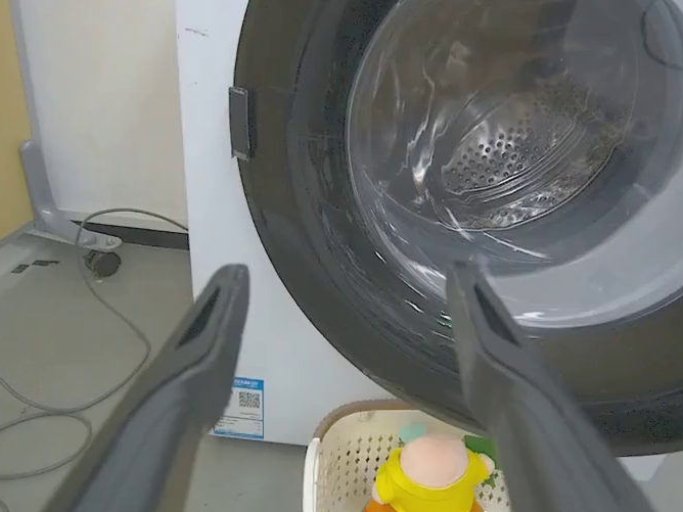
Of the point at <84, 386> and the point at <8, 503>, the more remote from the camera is the point at <84, 386>.
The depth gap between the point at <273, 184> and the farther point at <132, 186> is 64.9 cm.
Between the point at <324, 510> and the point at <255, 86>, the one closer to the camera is the point at <255, 86>.
